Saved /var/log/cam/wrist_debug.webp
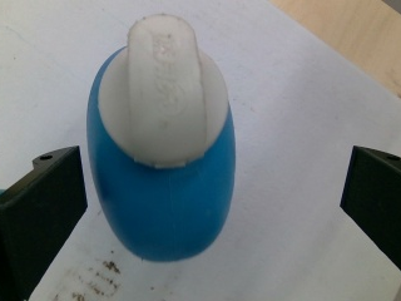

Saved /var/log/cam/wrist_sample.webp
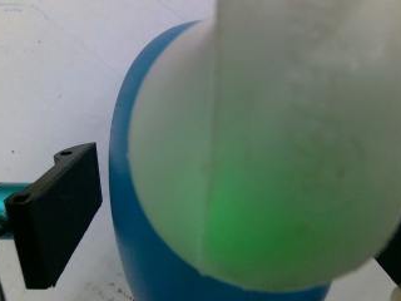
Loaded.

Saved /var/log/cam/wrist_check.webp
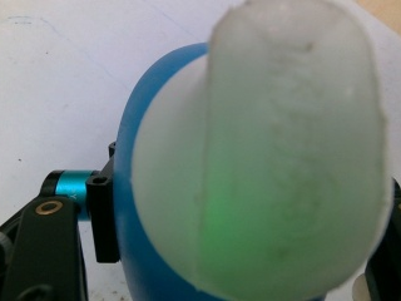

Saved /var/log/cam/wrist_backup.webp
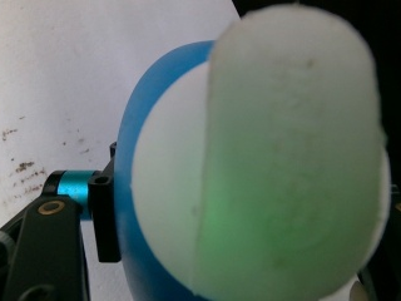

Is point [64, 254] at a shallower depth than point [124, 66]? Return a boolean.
true
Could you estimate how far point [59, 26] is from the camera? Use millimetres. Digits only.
247
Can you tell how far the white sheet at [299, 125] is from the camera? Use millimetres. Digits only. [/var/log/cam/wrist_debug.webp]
283
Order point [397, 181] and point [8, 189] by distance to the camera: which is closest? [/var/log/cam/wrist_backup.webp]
point [8, 189]
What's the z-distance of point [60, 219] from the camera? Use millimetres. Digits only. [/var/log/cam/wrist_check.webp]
70
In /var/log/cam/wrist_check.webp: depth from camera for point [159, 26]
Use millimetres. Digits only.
239
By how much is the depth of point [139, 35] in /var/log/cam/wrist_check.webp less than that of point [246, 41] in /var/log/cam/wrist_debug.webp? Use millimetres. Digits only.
53
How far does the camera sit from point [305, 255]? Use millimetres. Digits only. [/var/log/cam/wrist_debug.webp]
261
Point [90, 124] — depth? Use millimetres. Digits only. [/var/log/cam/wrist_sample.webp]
218
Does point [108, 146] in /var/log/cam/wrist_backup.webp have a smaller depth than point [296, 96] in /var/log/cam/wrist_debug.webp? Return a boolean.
true
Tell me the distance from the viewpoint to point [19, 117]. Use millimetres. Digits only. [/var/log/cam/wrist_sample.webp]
214
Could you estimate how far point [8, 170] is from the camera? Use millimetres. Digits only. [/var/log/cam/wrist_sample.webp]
208
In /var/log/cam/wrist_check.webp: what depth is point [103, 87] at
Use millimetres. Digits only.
228
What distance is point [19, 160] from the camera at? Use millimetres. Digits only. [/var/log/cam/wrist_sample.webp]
210
